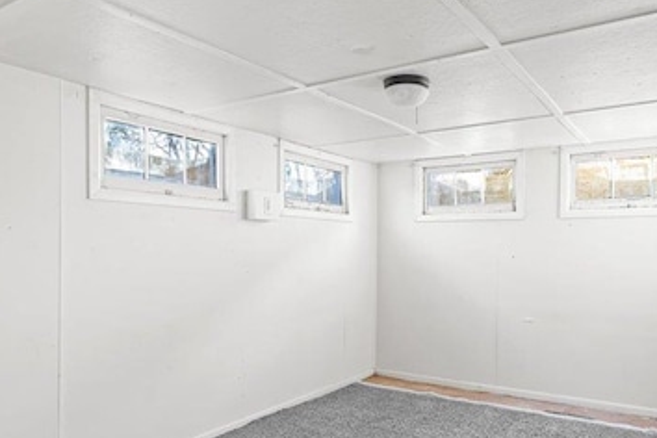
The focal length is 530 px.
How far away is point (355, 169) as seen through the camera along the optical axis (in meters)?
5.03

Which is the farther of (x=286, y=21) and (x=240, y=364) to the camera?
(x=240, y=364)

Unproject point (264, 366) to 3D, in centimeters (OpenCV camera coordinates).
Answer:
(-47, 113, 392)

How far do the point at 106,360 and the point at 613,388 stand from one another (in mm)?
3651

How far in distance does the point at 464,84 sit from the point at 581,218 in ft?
6.67

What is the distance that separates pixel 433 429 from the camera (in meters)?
3.51

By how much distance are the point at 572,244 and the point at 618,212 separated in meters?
0.42

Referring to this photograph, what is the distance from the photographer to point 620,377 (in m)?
3.86

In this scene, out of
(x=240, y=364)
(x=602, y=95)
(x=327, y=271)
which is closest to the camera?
(x=602, y=95)

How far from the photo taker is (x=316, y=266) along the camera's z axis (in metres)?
4.48

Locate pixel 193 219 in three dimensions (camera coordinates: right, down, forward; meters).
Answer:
(-0.85, 0.03, 3.48)

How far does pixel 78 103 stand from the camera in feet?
9.60

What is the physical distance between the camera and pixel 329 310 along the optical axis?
4624 millimetres

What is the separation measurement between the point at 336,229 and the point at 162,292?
73.9 inches

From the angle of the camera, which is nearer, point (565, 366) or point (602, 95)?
point (602, 95)

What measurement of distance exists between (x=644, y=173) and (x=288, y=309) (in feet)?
9.76

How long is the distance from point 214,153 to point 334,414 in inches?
82.9

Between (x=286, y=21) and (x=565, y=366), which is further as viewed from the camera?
(x=565, y=366)

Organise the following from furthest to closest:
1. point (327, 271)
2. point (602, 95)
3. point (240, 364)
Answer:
1. point (327, 271)
2. point (240, 364)
3. point (602, 95)

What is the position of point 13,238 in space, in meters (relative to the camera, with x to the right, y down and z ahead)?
(-1.46, 0.11, 2.59)

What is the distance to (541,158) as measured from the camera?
4361 millimetres

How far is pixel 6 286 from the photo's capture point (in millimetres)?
2546

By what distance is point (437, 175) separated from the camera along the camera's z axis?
5.02 metres
